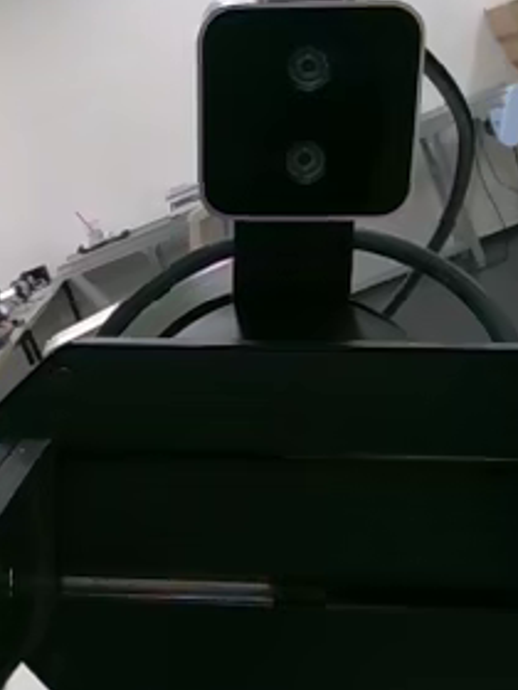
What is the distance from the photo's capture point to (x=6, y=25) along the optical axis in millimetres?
4613

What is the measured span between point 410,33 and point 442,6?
481.9cm

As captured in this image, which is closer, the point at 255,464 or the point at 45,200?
the point at 255,464

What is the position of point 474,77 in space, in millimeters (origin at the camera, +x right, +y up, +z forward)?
(1008, 1268, 4708)

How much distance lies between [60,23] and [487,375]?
4.836 m

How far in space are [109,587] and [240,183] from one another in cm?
7.8

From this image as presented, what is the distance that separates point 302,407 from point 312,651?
4.0 centimetres

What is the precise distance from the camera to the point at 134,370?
16.4cm

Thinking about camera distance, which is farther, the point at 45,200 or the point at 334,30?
the point at 45,200

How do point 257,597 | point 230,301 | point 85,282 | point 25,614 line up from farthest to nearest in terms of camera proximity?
point 85,282 > point 230,301 > point 257,597 > point 25,614

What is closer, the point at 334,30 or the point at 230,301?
the point at 334,30

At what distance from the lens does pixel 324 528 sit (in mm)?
166

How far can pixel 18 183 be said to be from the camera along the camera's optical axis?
15.566ft

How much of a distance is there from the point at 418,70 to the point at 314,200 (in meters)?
0.030

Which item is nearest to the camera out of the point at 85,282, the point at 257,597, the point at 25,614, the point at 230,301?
the point at 25,614

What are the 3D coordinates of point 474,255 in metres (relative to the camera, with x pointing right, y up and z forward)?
(1.001, 0.429, 4.739)

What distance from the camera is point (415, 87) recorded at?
177 millimetres

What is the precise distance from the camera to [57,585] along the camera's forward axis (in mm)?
166

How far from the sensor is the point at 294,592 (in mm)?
166

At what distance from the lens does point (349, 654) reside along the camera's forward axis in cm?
16.5

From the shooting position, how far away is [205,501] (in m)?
0.166

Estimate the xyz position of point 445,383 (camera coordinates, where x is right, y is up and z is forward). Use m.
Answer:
(0.030, -0.006, 0.167)

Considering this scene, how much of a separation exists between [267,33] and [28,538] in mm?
96
